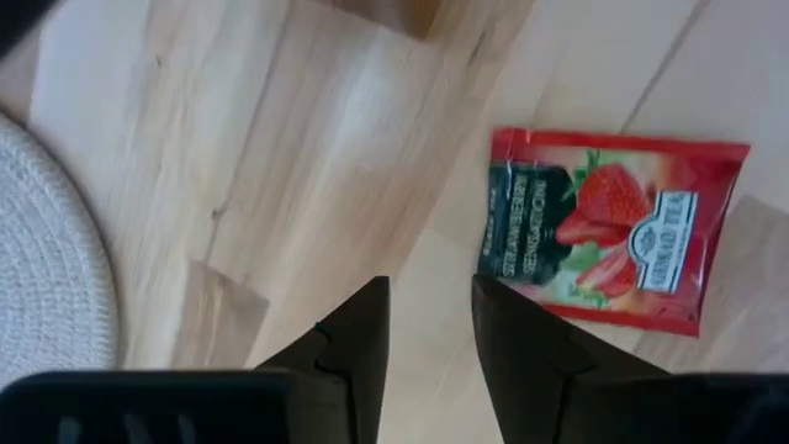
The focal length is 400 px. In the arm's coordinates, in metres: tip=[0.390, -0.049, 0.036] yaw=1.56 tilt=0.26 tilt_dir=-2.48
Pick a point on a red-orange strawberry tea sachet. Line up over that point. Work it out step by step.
Red-orange strawberry tea sachet: at (607, 202)
Where the gripper would land: (441, 261)
Gap right in the picture ≈ 0.054 m
Gap up in the picture ≈ 0.024 m
Picture right, in the arm's axes = (cos(yaw), sin(yaw)) = (cos(1.56), sin(1.56)) = (0.011, 1.000)
Picture up, in the arm's axes = (-sin(yaw), cos(yaw)) = (-1.000, 0.011)
Move = gap right × picture right + gap up × picture up = 0.054 × (0.011, 1.000) + 0.024 × (-1.000, 0.011) = (-0.023, 0.054) m
New position = tip + move = (0.390, -0.049) + (-0.023, 0.054) = (0.367, 0.005) m
Length of the move = √((-0.023)² + 0.054²) = 0.059 m
Lined up before the move (within 0.02 m)? 0.059 ≥ 0.02, so no
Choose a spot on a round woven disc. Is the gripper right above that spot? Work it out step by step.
Round woven disc: at (58, 316)
Where the gripper would land: (441, 261)
Gap right in the picture ≈ -0.178 m
Gap up in the picture ≈ -0.033 m
Picture right, in the arm's axes = (cos(yaw), sin(yaw)) = (cos(1.56), sin(1.56)) = (0.011, 1.000)
Picture up, in the arm's axes = (-sin(yaw), cos(yaw)) = (-1.000, 0.011)
Move = gap right × picture right + gap up × picture up = -0.178 × (0.011, 1.000) + (-0.033) × (-1.000, 0.011) = (0.031, -0.178) m
New position = tip + move = (0.390, -0.049) + (0.031, -0.178) = (0.421, -0.227) m
Length of the move = √(0.031² + (-0.178)²) = 0.181 m
Lined up (within 0.02 m)? 0.181 ≥ 0.02, so no
